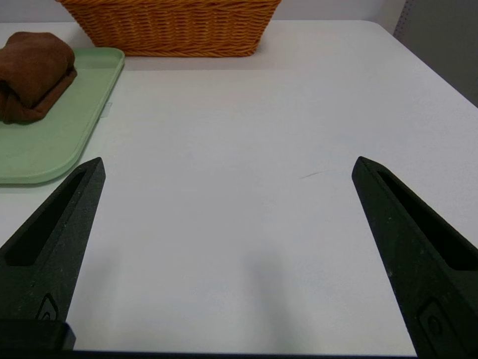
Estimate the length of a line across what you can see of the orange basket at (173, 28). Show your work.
True span ≈ 23.8 cm
Edges: (82, 28), (265, 28)
Span in pixels = 265 - 82 = 183 px
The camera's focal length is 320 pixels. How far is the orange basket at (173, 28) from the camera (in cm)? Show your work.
Distance = focal length · true span / span in pixels = 320 · 23.8 / 183 = 41.6 cm
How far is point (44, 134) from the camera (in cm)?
30.9
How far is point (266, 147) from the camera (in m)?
0.294
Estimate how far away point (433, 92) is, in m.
0.368
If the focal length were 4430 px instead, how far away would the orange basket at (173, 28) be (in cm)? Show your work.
Distance = focal length · true span / span in pixels = 4430 · 23.8 / 183 = 576.1 cm
